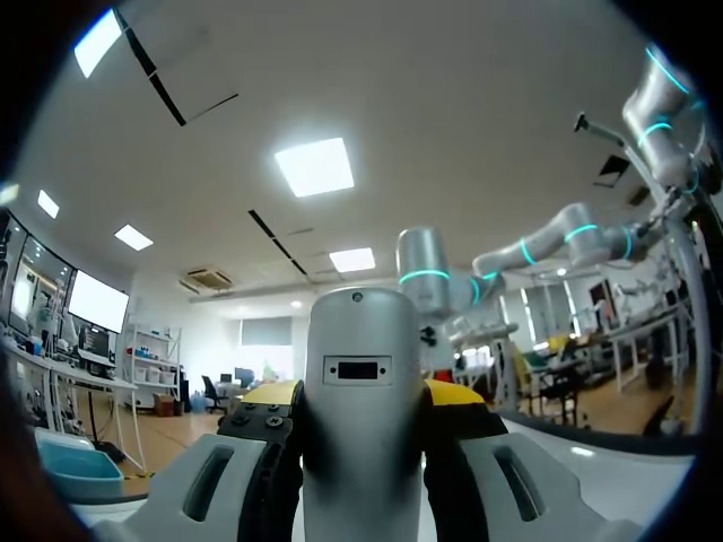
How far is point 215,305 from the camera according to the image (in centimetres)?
449.4

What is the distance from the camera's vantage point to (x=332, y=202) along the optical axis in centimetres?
242.9

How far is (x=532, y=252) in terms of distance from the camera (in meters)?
0.630

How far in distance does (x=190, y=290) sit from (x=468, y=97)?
209.78 inches

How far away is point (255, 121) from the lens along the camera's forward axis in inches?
55.06

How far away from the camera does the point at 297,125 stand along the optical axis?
1.529 metres

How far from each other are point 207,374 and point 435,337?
5.696m

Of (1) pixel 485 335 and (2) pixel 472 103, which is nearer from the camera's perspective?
(2) pixel 472 103

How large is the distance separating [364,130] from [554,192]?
250.8 centimetres

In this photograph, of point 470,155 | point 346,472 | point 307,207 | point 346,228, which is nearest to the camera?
point 346,472

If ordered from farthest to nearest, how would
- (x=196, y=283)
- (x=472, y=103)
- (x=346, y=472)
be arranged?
(x=196, y=283) > (x=472, y=103) > (x=346, y=472)

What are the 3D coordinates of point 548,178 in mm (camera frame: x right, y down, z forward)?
(2143, -1195, 2047)

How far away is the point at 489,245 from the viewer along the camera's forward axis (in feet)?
11.164

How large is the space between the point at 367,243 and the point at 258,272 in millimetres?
1890

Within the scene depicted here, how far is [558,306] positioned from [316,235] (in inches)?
186.67

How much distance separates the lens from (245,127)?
1.421m

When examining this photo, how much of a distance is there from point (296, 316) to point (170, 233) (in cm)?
338.0

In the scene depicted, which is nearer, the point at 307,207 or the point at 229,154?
the point at 229,154

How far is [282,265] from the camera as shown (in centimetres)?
354.4

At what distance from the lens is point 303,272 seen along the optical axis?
12.495 feet

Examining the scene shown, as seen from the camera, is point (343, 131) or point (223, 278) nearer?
point (343, 131)

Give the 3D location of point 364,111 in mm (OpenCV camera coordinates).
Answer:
(-23, -1275, 1486)

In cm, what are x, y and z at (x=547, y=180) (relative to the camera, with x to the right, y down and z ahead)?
(214.3, -118.9, 207.2)
